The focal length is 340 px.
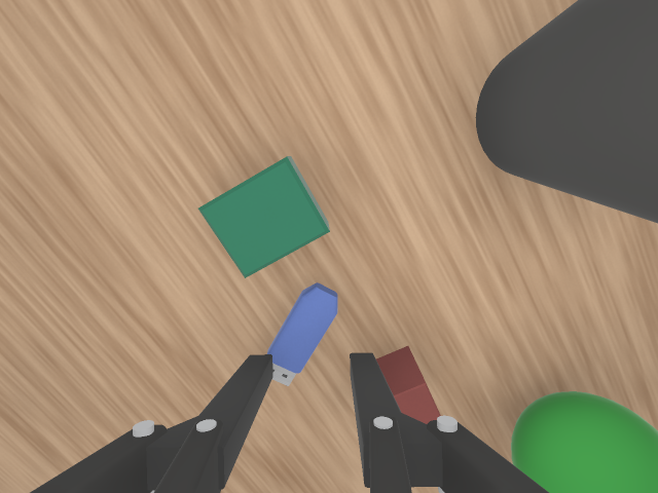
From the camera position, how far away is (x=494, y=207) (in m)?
0.13

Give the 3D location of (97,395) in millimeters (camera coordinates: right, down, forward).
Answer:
(-105, 68, 152)

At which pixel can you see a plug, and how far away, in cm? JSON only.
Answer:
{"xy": [302, 332], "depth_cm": 13.6}

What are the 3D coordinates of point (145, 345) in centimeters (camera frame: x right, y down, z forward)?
(-8.0, 4.3, 14.6)

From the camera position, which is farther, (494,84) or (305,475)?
(305,475)

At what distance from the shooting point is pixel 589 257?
14.2 cm

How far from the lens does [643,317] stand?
0.15 meters

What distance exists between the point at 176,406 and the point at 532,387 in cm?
16.7

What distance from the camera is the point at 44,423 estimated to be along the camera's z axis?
0.15 metres

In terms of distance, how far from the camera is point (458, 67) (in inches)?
4.73

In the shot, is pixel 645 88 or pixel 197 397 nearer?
pixel 645 88

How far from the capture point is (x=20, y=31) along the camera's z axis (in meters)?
0.11

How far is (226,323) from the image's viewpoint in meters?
0.14

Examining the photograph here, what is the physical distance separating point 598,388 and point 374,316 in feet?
0.38

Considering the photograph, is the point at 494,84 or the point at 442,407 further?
the point at 442,407

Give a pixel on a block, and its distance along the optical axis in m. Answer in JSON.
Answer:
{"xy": [266, 217], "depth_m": 0.112}

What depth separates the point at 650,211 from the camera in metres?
0.07

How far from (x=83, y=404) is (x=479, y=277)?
0.19m

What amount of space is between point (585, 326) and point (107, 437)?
22.6 centimetres

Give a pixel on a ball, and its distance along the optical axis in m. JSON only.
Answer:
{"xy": [585, 446], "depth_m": 0.120}
